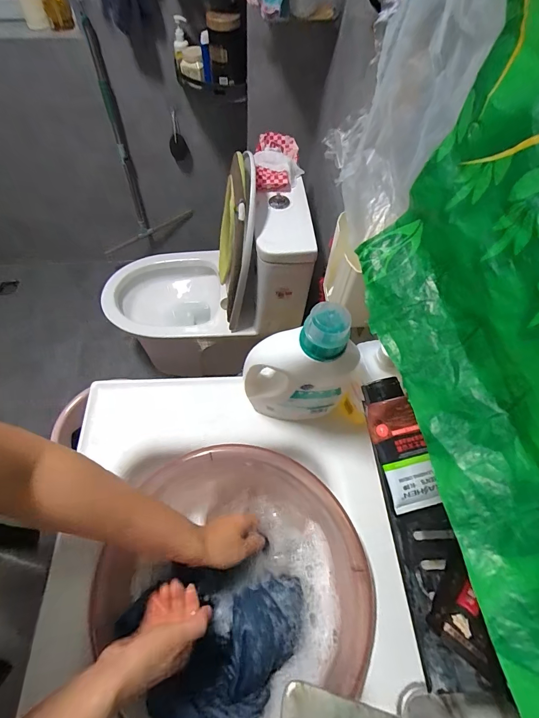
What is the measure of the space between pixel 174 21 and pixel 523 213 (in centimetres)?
114.0

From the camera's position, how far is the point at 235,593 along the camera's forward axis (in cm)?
50.0

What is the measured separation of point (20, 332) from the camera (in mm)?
1500

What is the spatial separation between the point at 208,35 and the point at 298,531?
116.1cm

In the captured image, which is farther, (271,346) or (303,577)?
(303,577)

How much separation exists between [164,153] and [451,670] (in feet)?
4.60

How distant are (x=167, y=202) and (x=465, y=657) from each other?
1.48 metres

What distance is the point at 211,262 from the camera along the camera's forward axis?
124.9 centimetres

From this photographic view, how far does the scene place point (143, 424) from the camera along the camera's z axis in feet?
1.80

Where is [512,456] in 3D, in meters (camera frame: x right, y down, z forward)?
(0.086, 0.034, 0.134)

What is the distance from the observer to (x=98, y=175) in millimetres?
1245

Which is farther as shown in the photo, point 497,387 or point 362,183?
point 362,183

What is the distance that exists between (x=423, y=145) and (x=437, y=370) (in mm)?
109

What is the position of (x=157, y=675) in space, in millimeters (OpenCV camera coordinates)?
(-112, 306, 366)

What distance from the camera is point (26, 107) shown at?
3.473ft

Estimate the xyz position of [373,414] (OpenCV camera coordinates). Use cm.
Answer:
(11.1, 5.7, 39.1)

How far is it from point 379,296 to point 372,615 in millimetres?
426

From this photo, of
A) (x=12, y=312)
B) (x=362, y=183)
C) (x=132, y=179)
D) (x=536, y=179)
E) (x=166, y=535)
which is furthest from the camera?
(x=12, y=312)

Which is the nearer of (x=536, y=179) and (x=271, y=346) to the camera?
(x=536, y=179)

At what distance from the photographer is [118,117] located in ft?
3.43

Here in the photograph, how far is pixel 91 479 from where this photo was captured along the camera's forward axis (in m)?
0.37

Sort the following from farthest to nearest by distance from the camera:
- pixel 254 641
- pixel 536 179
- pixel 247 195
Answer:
pixel 247 195, pixel 254 641, pixel 536 179

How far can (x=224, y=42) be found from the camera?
0.82 meters
